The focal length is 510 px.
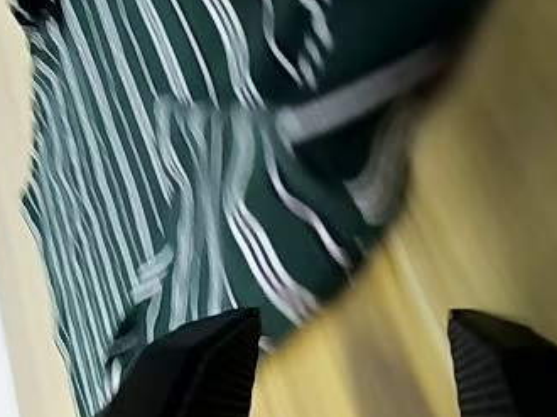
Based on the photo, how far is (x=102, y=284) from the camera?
0.298 m

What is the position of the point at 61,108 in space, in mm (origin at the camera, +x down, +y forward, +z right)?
(-58, 337, -130)

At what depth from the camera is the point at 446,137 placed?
10.6 centimetres

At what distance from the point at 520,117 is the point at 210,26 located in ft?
0.358

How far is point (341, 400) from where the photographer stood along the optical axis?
132mm

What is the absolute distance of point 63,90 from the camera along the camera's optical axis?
32.8 centimetres

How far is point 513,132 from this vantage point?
0.307 feet

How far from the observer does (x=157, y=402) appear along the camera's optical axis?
6.4cm

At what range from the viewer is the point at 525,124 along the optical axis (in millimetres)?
92

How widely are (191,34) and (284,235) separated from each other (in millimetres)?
83

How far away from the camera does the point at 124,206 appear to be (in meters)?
0.253

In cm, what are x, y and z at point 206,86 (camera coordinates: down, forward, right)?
(-3.8, 17.5, -2.2)

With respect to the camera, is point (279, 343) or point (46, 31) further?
point (46, 31)

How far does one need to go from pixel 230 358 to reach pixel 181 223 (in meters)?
0.119

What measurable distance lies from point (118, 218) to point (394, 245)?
0.175 m

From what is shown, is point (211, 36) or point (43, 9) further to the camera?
point (43, 9)

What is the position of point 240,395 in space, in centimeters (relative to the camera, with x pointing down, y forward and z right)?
(3.2, 8.6, -0.7)

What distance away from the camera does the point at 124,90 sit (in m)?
0.242

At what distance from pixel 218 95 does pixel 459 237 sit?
94 millimetres

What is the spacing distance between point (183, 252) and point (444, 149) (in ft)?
0.378
